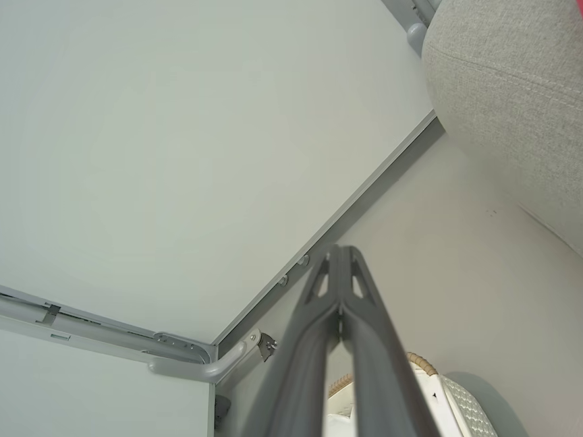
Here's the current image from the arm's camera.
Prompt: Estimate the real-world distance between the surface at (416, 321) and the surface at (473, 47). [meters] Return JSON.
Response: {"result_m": 0.446}

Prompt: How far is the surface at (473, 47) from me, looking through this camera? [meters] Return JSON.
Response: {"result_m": 0.273}

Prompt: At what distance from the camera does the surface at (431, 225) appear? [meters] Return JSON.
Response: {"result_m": 0.635}

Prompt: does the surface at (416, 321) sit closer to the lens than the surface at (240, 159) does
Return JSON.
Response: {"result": true}

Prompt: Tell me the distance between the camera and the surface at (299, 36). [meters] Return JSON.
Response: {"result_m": 0.577}

